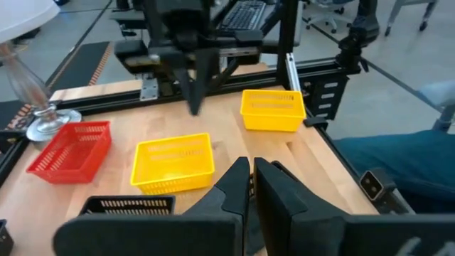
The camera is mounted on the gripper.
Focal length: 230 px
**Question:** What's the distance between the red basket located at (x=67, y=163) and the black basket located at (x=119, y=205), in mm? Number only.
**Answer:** 225

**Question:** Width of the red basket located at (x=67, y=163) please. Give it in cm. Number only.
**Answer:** 12.7

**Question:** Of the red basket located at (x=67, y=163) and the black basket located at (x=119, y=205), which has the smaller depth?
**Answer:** black basket

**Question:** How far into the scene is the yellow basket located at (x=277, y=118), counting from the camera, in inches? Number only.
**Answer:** 21.6

